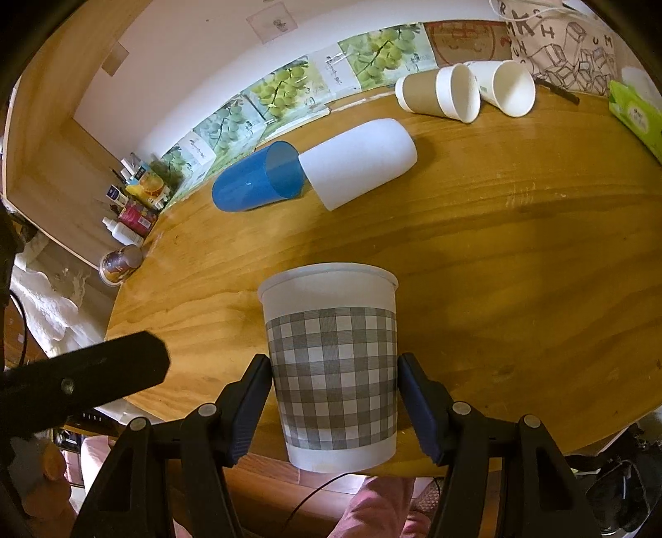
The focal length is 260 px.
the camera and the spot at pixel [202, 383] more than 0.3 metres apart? no
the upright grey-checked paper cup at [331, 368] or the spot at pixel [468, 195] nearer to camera the upright grey-checked paper cup at [331, 368]
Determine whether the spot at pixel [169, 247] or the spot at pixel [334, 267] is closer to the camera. the spot at pixel [334, 267]
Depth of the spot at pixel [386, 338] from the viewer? about 0.103 metres
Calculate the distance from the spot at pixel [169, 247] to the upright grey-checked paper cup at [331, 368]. about 0.432 metres
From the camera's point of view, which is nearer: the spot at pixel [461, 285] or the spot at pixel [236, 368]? the spot at pixel [461, 285]
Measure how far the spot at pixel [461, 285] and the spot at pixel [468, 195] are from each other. about 0.081 metres
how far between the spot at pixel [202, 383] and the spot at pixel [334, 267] about 0.194 metres
